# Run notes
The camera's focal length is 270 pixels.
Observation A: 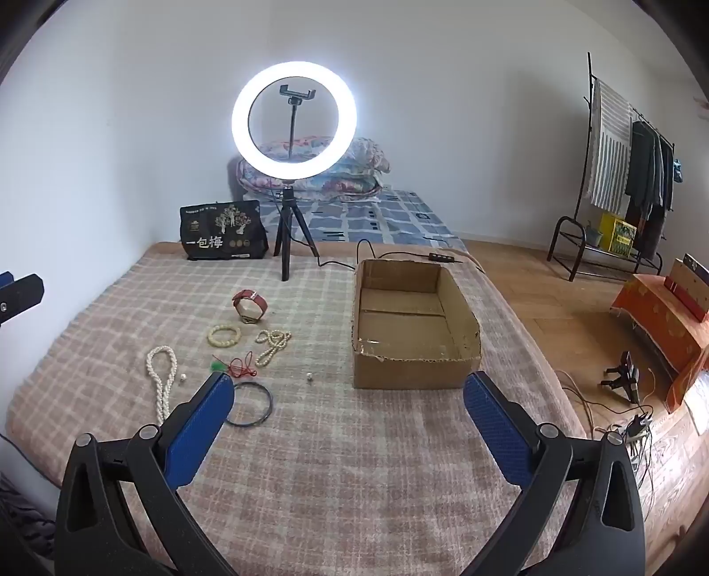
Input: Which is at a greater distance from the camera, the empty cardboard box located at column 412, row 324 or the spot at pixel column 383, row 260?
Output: The spot at pixel column 383, row 260
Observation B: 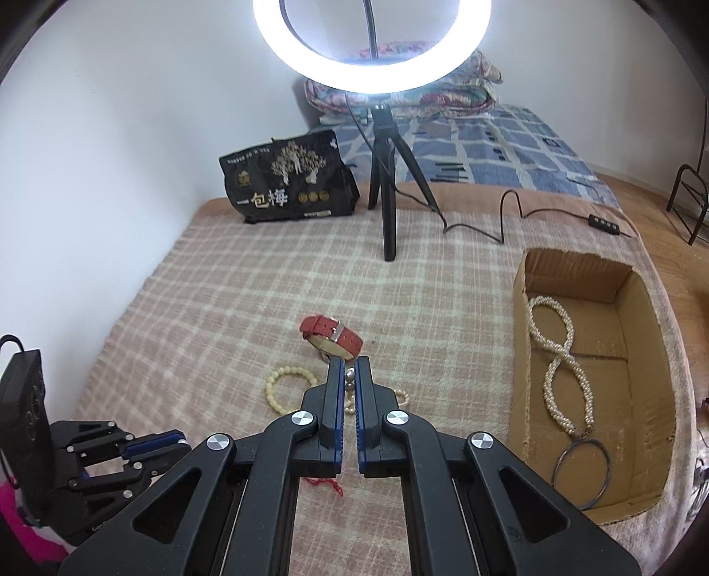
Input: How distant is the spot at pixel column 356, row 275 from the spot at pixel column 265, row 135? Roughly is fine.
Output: Approx. 69 cm
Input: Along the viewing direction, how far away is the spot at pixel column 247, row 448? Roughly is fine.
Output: Approx. 7 cm
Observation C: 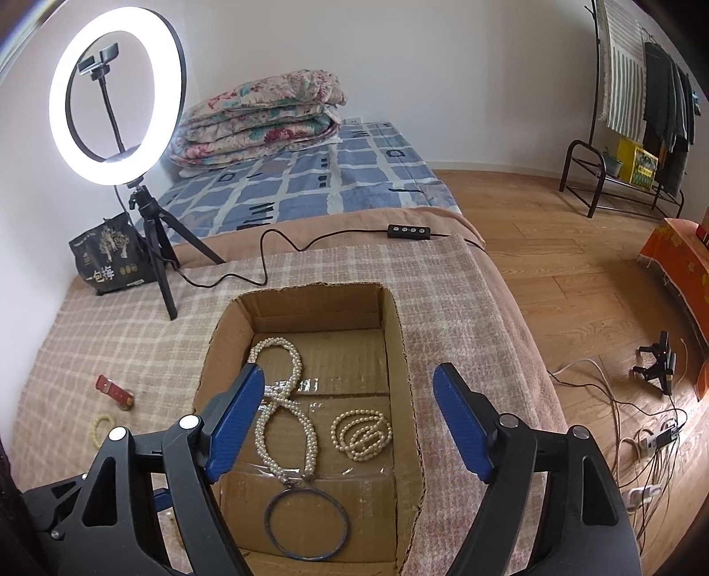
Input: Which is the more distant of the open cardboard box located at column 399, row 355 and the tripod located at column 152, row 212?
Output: The tripod
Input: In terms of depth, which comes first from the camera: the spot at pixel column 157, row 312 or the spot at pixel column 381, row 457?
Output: The spot at pixel column 381, row 457
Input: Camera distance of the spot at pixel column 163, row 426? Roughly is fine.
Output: Approx. 23 cm
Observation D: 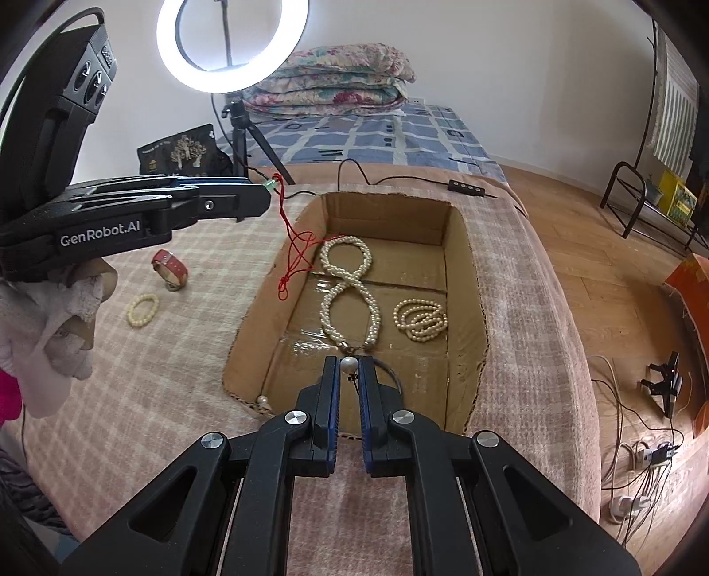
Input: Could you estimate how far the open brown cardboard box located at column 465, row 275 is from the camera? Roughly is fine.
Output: Approx. 23 cm
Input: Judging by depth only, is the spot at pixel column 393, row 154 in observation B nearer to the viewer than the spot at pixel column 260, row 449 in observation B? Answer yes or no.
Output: No
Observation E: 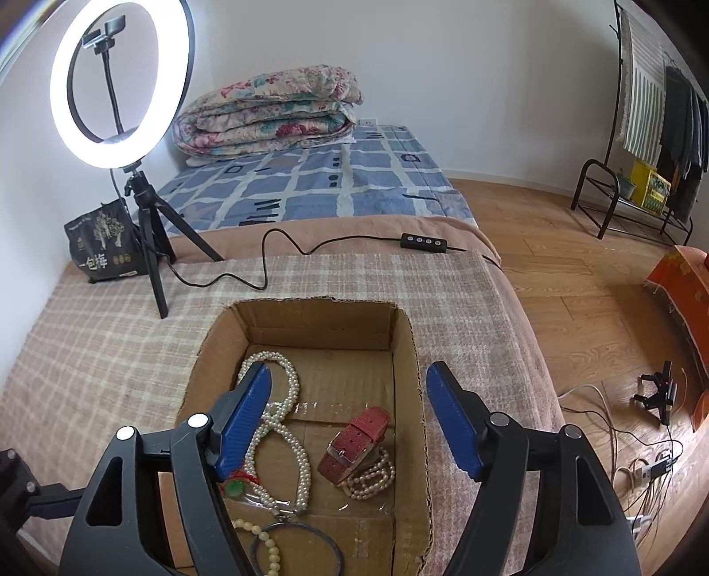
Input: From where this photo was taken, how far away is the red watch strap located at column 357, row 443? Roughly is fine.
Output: Approx. 15 cm
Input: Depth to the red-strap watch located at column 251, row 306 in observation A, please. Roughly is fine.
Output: Approx. 46 cm
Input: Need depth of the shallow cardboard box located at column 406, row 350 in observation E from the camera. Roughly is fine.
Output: Approx. 21 cm
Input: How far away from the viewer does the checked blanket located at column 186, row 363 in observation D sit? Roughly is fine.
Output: Approx. 23 cm
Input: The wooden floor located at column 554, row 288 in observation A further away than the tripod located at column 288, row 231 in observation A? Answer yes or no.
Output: Yes
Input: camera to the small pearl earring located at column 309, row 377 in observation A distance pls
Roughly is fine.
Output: Approx. 34 cm
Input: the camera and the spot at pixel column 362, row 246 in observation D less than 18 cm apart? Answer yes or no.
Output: No
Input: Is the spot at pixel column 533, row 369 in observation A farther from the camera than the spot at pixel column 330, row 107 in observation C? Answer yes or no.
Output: No
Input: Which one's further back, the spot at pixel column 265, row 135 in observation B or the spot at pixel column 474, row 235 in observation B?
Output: The spot at pixel column 265, row 135 in observation B
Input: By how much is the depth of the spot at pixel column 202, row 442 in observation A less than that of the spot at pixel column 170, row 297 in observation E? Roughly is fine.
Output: 27 cm
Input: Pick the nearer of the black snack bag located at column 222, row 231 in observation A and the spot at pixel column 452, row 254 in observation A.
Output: The black snack bag located at column 222, row 231 in observation A
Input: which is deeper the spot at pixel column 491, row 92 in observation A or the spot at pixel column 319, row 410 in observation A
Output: The spot at pixel column 491, row 92 in observation A
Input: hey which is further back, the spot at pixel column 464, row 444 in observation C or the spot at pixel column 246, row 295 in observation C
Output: The spot at pixel column 246, row 295 in observation C
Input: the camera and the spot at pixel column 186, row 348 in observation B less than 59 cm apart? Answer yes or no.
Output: Yes
